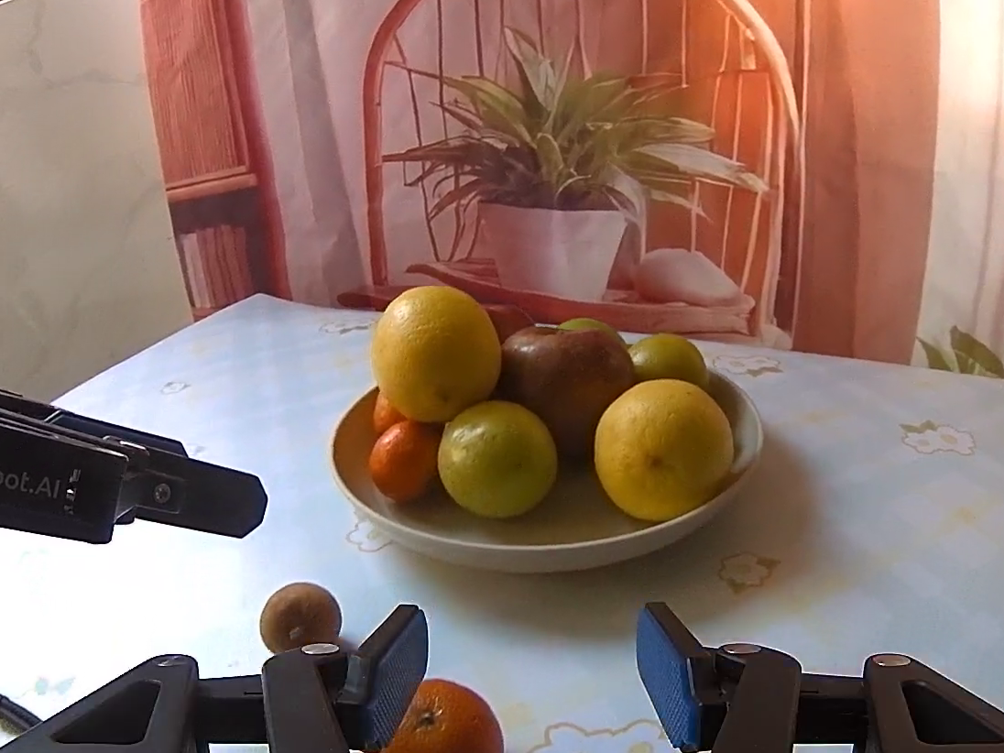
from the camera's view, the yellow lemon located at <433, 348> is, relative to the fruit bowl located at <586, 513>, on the left.
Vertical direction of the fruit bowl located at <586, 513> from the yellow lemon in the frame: down
